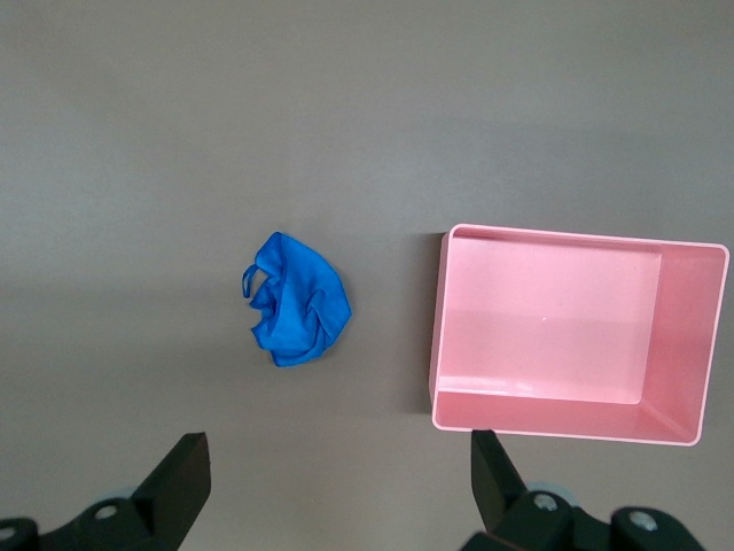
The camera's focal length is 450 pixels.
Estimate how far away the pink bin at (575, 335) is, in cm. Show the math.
True size ≈ 25.7 cm
Opposite edges: (569, 437), (585, 235)
Size in pixels = √((585 - 569)² + (437 - 235)²) = 203 px
Distance from the camera = focal length × true size / size in pixels = 450 × 25.7 / 203 = 57.0 cm
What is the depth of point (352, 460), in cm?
63.5
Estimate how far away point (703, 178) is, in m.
0.593
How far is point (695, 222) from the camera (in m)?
0.599
